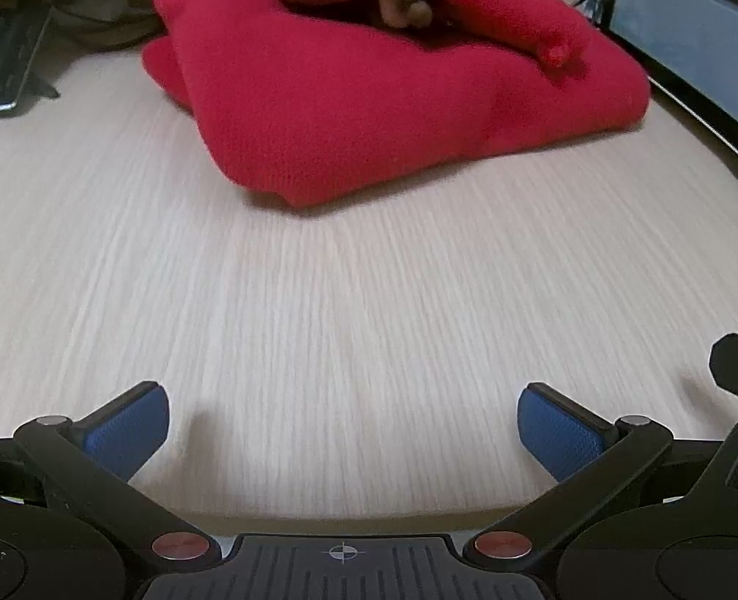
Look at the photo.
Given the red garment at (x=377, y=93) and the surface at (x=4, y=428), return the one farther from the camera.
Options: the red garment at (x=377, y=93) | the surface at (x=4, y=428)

the red garment at (x=377, y=93)

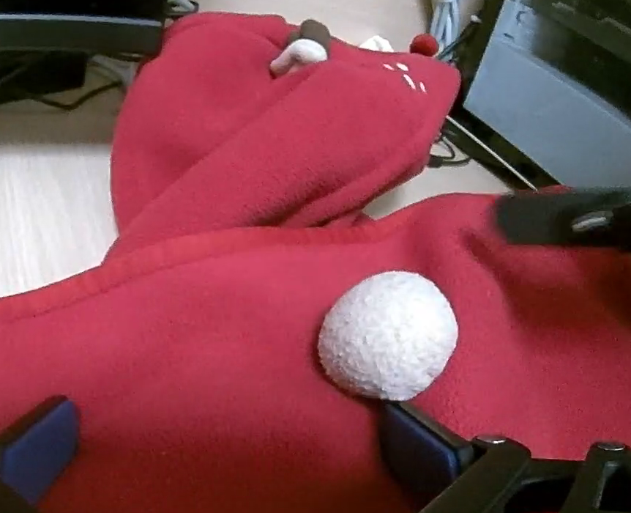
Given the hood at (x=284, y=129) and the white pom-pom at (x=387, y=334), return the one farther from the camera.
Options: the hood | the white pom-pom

the hood

